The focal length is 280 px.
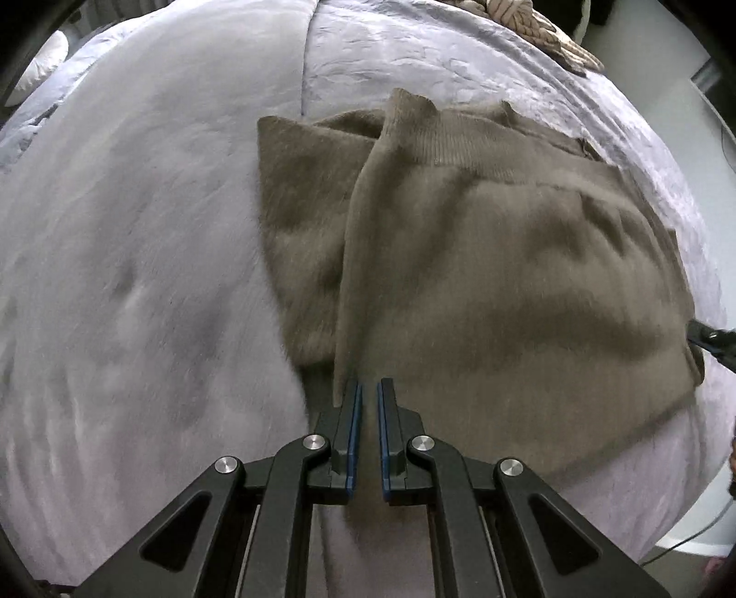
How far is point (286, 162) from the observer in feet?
0.485

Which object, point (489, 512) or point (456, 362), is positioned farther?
point (456, 362)

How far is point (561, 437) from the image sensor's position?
0.386ft

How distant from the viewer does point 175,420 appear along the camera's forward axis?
0.324ft

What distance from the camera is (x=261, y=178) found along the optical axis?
142 millimetres

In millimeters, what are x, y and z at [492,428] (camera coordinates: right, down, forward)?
(58, 55, 119)

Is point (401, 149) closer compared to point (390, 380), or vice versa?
point (390, 380)

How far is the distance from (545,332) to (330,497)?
5.14 inches

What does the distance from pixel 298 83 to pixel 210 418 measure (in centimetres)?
24.2

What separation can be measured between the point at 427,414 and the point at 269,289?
0.092 m

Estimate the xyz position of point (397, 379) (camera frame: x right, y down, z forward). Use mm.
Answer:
(12, 29, 121)

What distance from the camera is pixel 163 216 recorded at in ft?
0.399

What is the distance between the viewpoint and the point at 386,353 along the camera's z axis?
4.85 inches

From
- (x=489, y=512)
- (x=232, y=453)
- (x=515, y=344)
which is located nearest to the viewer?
(x=489, y=512)

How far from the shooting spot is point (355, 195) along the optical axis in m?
0.137

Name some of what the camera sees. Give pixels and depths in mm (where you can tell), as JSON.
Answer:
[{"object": "small taupe knit garment", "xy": [483, 276], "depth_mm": 131}, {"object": "lavender plush blanket", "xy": [138, 276], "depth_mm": 112}, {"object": "cable", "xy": [688, 539]}, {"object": "patterned brown-and-cream cloth", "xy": [543, 27]}]

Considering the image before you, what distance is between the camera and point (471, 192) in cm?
14.7

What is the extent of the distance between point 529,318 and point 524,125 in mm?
205
